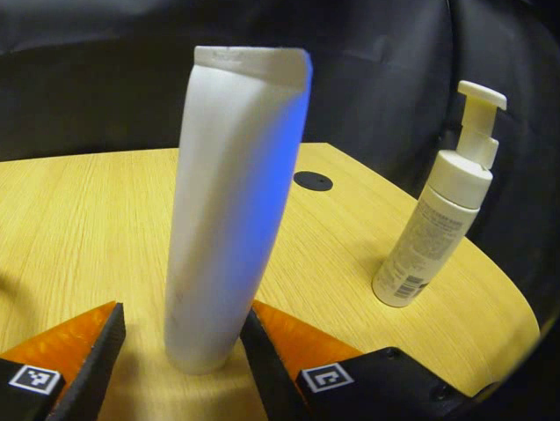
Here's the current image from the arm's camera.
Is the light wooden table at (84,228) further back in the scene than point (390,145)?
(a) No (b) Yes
(a) No
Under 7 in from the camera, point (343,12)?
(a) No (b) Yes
(a) No
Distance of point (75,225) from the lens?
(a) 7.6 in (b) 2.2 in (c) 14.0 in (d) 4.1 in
(a) 7.6 in
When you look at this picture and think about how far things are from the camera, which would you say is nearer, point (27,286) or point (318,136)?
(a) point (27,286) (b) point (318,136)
(a) point (27,286)
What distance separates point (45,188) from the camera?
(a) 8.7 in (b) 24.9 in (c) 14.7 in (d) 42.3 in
(a) 8.7 in
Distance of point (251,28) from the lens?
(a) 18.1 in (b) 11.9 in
(b) 11.9 in
